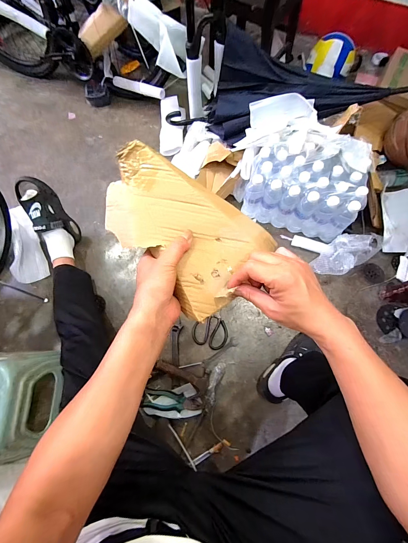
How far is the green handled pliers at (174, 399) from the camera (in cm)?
77.0
